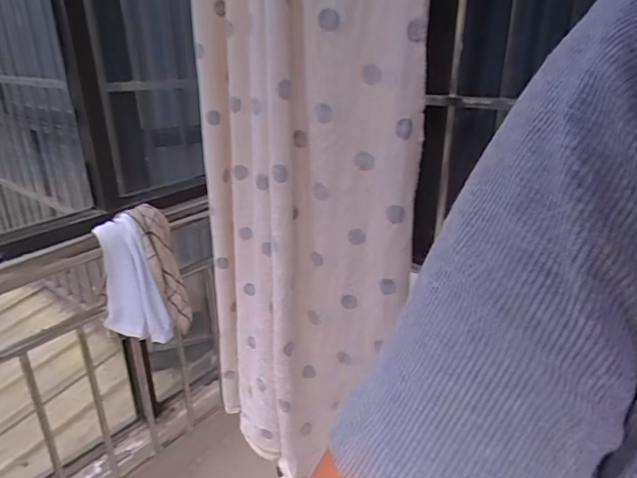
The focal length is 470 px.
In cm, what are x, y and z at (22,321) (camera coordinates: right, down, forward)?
(-154.9, 43.2, 236.1)

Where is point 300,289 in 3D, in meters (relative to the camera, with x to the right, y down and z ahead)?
(-0.019, 0.052, 0.485)

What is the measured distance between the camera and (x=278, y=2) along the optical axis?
374mm

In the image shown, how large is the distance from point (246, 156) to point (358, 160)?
146 millimetres

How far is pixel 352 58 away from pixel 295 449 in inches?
16.13

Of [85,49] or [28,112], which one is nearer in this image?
[85,49]

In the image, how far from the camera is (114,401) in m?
1.71

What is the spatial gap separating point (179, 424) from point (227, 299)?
1022 millimetres

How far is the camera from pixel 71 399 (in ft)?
5.87

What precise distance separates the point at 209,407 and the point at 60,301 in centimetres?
135.5

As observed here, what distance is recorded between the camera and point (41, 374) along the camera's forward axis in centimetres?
197.3

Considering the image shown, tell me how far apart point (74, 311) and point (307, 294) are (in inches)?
92.53

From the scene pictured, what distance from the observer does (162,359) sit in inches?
73.80

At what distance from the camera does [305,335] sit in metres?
0.50

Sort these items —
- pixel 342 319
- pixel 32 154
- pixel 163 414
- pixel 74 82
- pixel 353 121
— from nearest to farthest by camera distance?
pixel 353 121
pixel 342 319
pixel 74 82
pixel 163 414
pixel 32 154

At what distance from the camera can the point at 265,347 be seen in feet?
1.73

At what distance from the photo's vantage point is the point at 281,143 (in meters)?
0.41

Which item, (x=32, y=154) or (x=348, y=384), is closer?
(x=348, y=384)

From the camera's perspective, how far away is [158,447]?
4.480 ft

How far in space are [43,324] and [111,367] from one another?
706 mm

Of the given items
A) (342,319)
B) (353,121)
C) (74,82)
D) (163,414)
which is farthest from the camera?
(163,414)

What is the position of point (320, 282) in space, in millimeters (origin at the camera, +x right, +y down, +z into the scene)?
(2, 43, 468)

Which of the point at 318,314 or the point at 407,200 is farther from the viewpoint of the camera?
the point at 318,314
